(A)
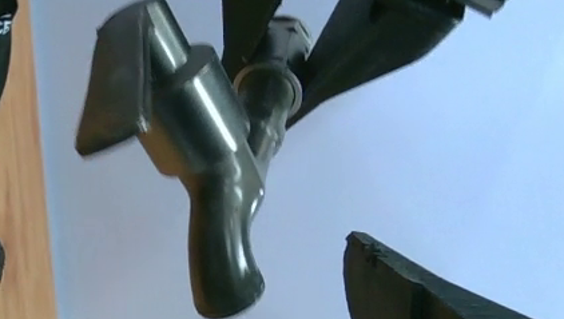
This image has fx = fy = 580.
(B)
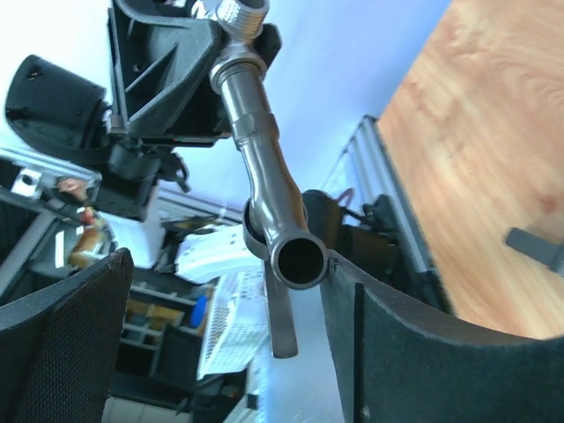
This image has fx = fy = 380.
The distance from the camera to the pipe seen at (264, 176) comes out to fifteen centimetres.
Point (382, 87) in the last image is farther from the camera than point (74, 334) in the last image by fifty-seven centimetres.
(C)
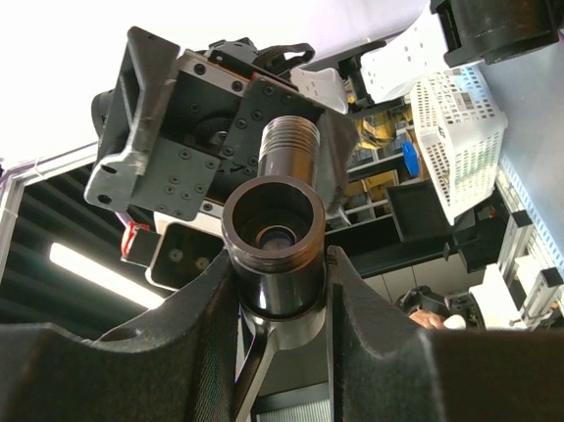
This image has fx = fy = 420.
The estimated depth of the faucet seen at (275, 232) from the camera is twelve centimetres.
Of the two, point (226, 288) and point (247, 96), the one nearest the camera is point (226, 288).
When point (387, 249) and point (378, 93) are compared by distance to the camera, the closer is point (378, 93).
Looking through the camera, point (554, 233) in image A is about eighty-three centimetres away.
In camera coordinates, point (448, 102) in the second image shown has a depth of forty-six centimetres.
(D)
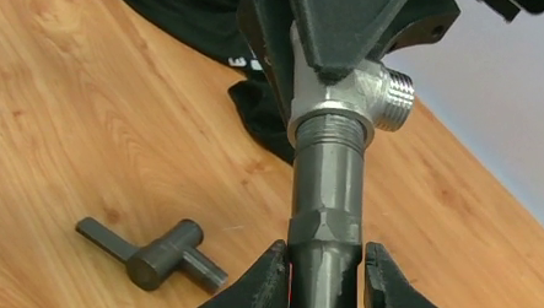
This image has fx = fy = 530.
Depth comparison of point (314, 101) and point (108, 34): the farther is point (108, 34).
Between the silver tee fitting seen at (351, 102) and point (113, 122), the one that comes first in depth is the silver tee fitting seen at (351, 102).
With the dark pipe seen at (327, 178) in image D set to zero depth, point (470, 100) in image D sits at sixty-nine centimetres.
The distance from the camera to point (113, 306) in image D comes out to thirty-nine centimetres.
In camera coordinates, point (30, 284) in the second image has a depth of three hundred sixty-six centimetres.
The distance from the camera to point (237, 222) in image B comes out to eighty-one centimetres.
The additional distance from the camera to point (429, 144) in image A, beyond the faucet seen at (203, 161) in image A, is sixty-eight centimetres.
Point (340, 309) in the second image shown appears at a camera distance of ten centimetres.
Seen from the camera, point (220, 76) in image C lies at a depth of twenty-one centimetres.
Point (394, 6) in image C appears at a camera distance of sixty-six centimetres.
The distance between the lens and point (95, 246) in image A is seventy-seven centimetres.
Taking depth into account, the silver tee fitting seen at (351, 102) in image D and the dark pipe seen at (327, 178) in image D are three centimetres apart.
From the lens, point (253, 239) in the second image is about sixteen centimetres away.
